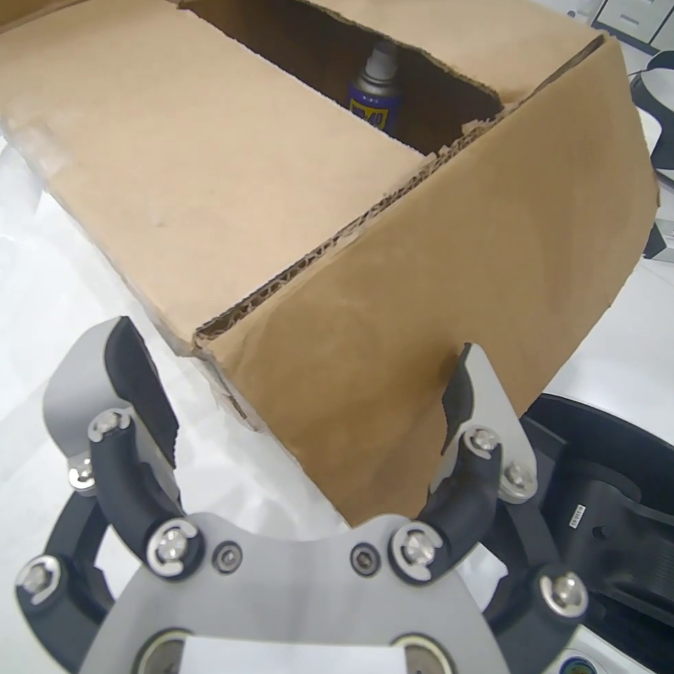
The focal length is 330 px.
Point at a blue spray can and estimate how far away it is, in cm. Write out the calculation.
Pixel: (373, 95)
Edge pixels: (353, 82), (397, 88)
Apparent size = √((397 − 353)² + (88 − 82)²) = 44 px
Physical size ≈ 3.6 cm
Distance = focal length × physical size ÷ apparent size = 330 × 3.6 ÷ 44 = 27.0 cm
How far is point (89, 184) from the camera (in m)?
0.114
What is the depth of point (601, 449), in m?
0.506
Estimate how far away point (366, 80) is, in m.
0.256
